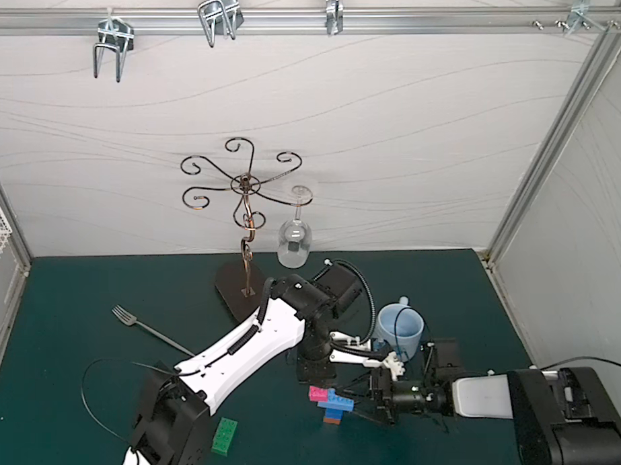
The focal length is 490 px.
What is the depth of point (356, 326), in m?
0.79
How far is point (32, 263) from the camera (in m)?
1.25
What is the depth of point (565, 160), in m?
1.02
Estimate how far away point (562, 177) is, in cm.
103.5
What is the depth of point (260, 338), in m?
0.63
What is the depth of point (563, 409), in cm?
57.7
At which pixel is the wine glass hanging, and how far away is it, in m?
(295, 241), 0.996 m
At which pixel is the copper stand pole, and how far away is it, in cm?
(245, 187), 91.6 cm
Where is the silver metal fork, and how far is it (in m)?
(124, 316), 1.133 m
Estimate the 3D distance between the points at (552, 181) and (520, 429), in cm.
74.1
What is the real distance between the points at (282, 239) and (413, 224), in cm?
39.7
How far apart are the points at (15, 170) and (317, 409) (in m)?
0.81
